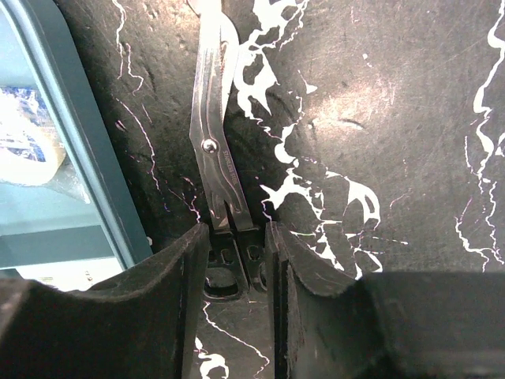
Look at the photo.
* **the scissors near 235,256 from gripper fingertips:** 1.6 cm
